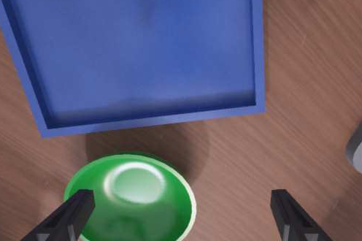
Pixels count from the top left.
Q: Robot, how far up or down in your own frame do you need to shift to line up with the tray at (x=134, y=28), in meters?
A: Should be 0.079 m up.
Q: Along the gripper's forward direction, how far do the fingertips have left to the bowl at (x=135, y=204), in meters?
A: Around 0.067 m forward.
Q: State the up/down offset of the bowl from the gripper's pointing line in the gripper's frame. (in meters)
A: Should be 0.063 m down.
